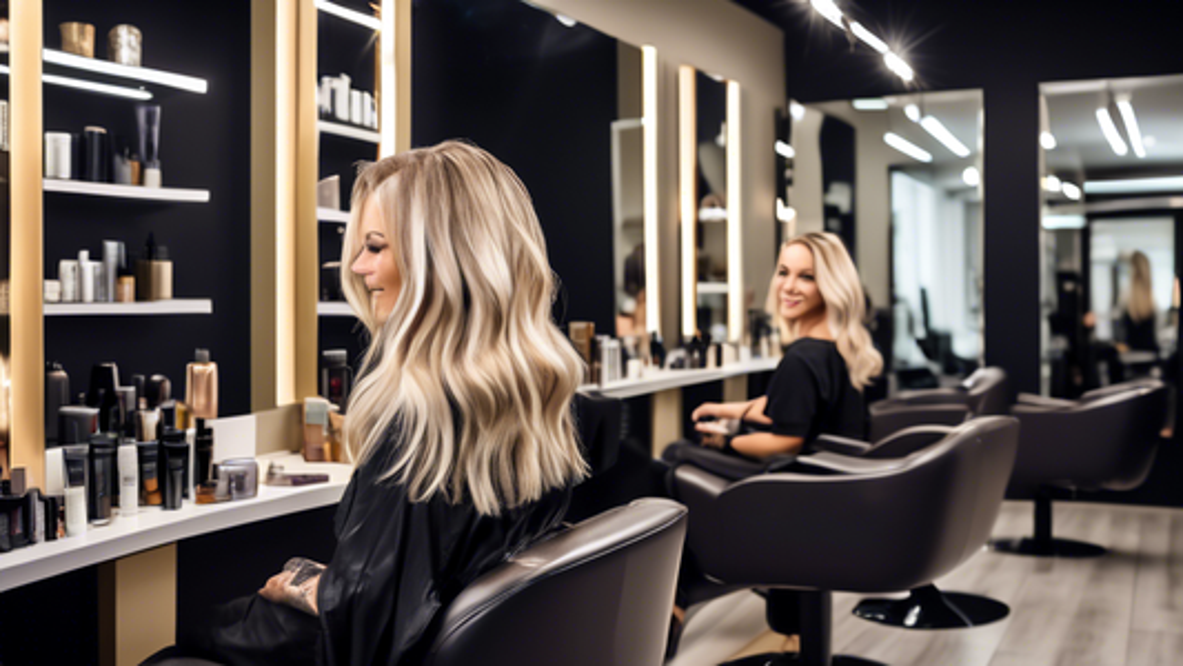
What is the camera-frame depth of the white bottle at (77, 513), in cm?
173.4
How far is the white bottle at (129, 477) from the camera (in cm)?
186.2
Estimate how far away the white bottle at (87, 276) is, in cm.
207.0
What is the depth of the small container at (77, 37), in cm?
205.3
